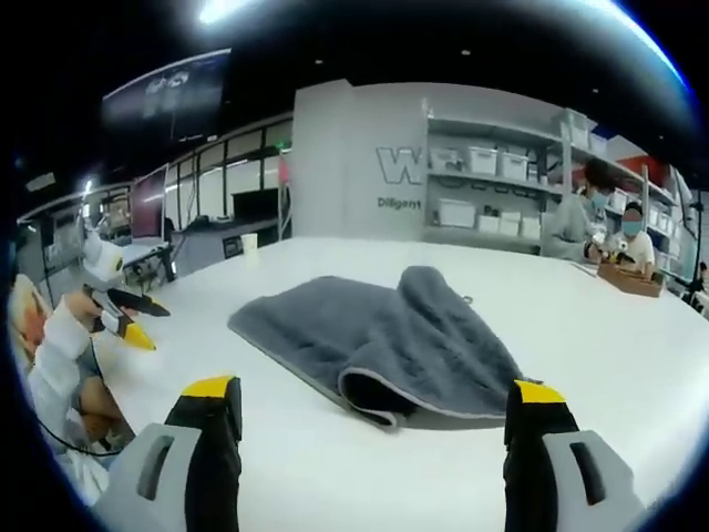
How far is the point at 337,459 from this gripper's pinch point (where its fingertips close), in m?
0.124

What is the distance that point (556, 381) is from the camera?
22.5 cm

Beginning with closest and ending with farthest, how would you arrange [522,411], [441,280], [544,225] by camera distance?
[522,411], [441,280], [544,225]

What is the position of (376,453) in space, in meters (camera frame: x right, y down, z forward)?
(0.008, 0.165, 0.172)

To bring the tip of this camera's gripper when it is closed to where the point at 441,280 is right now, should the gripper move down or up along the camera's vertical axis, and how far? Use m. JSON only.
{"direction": "up", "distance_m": 0.046}

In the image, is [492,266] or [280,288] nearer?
[280,288]

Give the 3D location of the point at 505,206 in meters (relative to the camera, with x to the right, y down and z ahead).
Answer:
(1.636, -0.826, 2.352)

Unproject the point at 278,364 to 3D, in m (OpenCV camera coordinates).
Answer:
(-0.124, 0.122, 0.294)

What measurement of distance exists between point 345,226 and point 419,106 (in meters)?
1.797

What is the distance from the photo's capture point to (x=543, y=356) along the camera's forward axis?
0.933ft

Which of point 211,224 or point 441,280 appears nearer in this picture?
point 441,280

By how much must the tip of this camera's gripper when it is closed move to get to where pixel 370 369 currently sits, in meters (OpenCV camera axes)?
(-0.008, 0.037, 0.093)

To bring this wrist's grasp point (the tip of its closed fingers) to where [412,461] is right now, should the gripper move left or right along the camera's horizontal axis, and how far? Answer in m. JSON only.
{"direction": "right", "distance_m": 0.029}

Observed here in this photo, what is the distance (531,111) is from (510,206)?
1382 millimetres

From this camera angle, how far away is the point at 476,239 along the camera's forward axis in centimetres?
237.3

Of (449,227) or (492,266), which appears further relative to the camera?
(449,227)

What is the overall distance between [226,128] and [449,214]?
13.198 ft

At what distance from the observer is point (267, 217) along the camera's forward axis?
2694mm

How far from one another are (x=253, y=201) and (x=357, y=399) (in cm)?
344.8

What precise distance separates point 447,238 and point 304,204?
1764 mm

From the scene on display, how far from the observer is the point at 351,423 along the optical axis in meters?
0.207

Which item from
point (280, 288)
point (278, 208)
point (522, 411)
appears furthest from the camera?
point (278, 208)

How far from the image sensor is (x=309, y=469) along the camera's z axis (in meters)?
0.151

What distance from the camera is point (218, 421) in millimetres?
62

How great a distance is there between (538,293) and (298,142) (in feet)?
9.776

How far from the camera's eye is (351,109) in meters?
2.364

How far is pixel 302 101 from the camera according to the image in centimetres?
234.3
